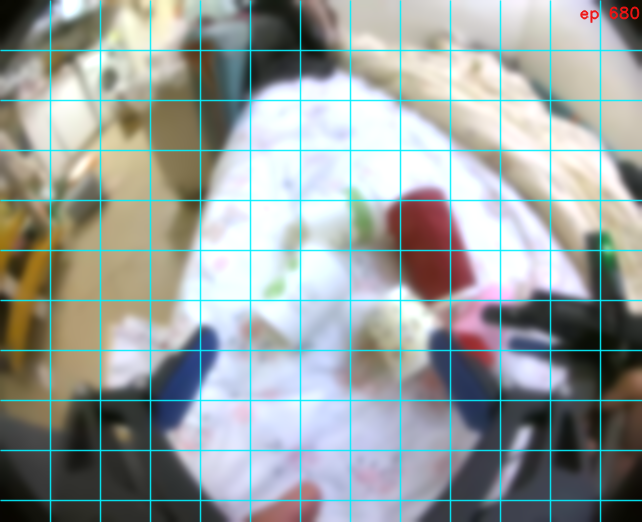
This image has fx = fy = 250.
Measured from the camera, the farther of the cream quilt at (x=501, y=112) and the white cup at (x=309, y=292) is the cream quilt.
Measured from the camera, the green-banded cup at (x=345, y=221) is 24.8 cm away.
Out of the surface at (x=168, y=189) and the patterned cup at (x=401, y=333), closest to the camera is the patterned cup at (x=401, y=333).
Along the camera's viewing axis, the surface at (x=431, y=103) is 47.2 cm out.
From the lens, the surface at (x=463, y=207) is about 35.9 cm away.
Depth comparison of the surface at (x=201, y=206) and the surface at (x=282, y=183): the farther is the surface at (x=201, y=206).
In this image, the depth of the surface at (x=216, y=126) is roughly 39.4 cm.
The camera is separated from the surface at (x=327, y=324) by 23.7 cm.
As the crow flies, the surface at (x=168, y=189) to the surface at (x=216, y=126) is 76.4 cm.
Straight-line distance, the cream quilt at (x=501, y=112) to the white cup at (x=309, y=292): 80.6 cm.
